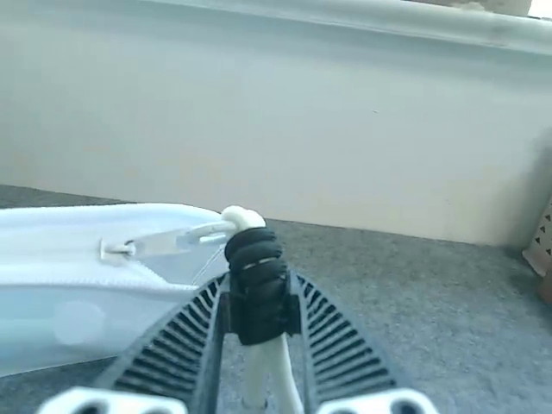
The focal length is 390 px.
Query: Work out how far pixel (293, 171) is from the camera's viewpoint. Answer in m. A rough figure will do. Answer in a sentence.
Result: The estimated depth of pixel (293, 171) from the camera is 0.49 m.
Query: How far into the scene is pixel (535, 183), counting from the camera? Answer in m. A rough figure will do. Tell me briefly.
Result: The image puts pixel (535, 183) at a depth of 0.50 m.
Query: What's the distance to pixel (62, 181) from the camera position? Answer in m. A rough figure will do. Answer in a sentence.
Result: From where the picture was taken, pixel (62, 181) is about 0.49 m away.
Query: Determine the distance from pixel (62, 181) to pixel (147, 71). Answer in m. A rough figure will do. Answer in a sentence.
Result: Taking depth into account, pixel (62, 181) and pixel (147, 71) are 0.18 m apart.
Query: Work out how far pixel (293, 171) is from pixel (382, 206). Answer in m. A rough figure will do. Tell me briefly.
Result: The straight-line distance between pixel (293, 171) and pixel (382, 206) is 0.13 m.
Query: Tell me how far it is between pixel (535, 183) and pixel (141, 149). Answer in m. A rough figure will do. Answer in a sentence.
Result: The vector from pixel (535, 183) to pixel (141, 149) has a length of 0.49 m.
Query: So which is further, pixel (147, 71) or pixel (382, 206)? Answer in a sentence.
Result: In this photo, of pixel (147, 71) and pixel (382, 206), the more distant one is pixel (382, 206).
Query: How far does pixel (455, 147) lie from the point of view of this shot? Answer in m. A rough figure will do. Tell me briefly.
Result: The depth of pixel (455, 147) is 0.47 m.
